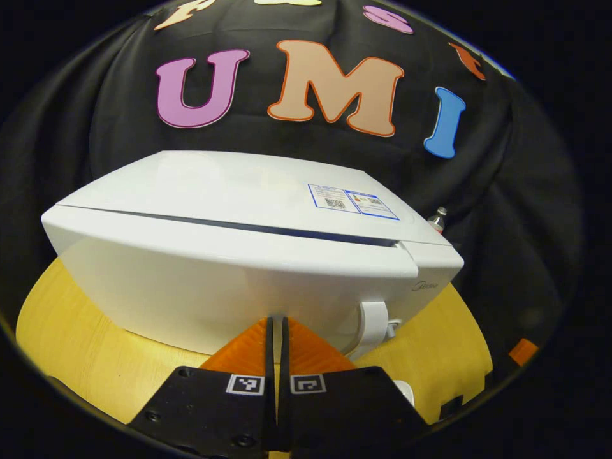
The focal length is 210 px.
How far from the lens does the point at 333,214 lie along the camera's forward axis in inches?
5.88

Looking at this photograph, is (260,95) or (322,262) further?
(260,95)

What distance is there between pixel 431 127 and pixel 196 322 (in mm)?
714

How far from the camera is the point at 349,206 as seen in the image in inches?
6.71

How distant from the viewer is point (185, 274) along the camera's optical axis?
0.328 ft

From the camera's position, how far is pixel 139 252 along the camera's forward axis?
0.088 m

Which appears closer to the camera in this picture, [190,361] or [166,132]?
[190,361]

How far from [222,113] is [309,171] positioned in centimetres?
40.5

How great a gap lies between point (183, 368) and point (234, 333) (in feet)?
0.329

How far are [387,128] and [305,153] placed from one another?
0.252 m

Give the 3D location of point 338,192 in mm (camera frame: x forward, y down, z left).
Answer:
(199, -42, -33)

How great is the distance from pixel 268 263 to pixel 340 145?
0.508m

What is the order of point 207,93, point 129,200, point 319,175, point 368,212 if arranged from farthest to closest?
point 207,93
point 319,175
point 368,212
point 129,200

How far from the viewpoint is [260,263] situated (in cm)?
9.9

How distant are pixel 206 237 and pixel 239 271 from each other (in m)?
0.028

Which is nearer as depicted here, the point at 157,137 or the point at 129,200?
the point at 129,200

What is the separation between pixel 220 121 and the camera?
0.453 m

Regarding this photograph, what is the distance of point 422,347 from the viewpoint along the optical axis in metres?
0.277

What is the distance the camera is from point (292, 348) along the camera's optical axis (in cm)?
9.6

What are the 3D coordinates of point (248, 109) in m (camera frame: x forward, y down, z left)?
(0.439, -0.363, 0.138)

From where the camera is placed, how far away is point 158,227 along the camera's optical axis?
96 millimetres

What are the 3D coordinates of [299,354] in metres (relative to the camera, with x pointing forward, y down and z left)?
(0.090, 0.076, 0.001)

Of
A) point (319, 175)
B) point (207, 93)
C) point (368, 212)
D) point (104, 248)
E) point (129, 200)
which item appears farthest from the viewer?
point (207, 93)
